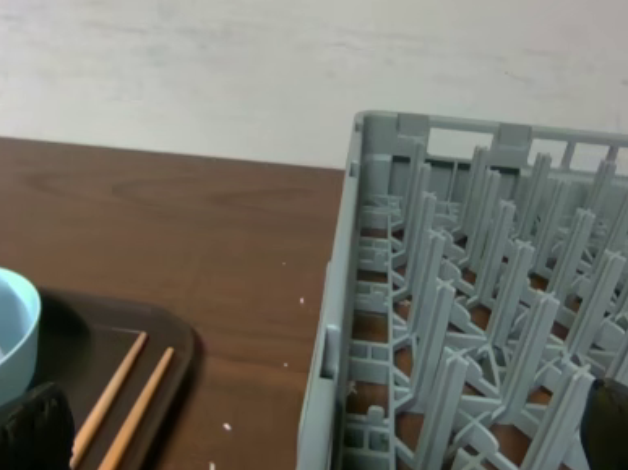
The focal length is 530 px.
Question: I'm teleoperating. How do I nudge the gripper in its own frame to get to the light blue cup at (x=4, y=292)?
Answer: 18.9 cm to the left, 9.2 cm down and 20.0 cm forward

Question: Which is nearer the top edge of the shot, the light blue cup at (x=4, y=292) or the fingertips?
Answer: the light blue cup at (x=4, y=292)

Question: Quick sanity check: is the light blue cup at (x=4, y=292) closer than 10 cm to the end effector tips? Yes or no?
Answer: no

